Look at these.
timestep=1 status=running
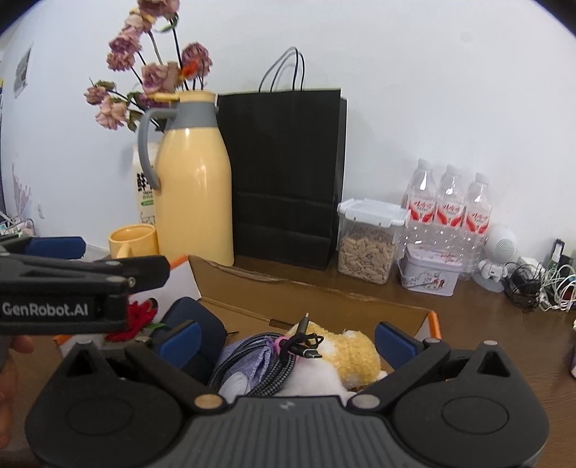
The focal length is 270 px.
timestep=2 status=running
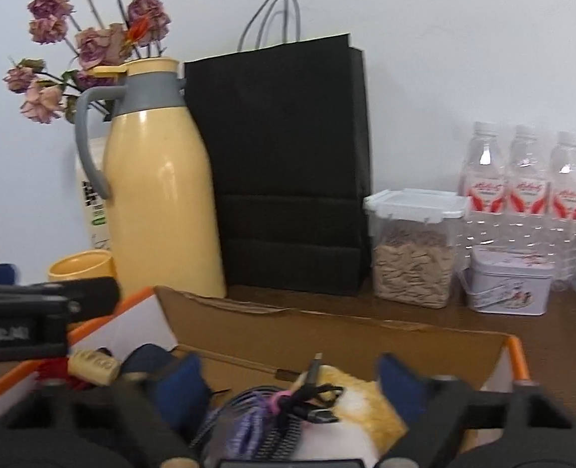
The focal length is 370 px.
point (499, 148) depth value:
44.7 cm
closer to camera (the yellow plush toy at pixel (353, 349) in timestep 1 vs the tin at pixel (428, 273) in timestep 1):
the yellow plush toy
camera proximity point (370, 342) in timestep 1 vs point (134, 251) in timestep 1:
point (370, 342) in timestep 1
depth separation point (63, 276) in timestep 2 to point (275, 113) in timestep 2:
7.5 cm
